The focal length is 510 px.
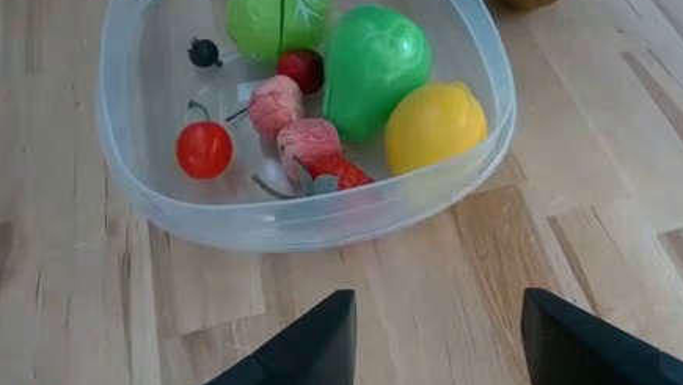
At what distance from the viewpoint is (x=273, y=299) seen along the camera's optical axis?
0.216m

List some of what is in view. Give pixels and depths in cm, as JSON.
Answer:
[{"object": "tupperware", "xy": [306, 96], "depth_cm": 26.1}, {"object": "yellow lemon", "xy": [435, 126], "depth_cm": 21.2}]

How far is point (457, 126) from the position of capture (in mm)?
210

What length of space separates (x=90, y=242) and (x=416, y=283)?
0.144 m

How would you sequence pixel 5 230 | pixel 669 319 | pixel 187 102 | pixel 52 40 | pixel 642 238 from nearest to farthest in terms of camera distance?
pixel 669 319
pixel 642 238
pixel 5 230
pixel 187 102
pixel 52 40

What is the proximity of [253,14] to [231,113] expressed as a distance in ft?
0.160

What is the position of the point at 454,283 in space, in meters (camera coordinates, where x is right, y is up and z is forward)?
(0.049, -0.039, 0.214)

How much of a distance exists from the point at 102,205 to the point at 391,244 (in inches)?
5.25

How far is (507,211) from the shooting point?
23.3cm

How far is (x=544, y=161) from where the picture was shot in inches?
9.75

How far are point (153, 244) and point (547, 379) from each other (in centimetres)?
18.9

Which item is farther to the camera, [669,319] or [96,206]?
[96,206]

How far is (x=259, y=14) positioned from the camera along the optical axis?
257 mm

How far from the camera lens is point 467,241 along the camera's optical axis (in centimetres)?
22.5

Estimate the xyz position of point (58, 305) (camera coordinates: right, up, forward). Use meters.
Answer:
(-0.115, -0.047, 0.220)

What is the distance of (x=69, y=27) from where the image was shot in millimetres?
313

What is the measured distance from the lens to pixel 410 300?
0.211 metres

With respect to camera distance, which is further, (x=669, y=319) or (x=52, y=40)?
(x=52, y=40)
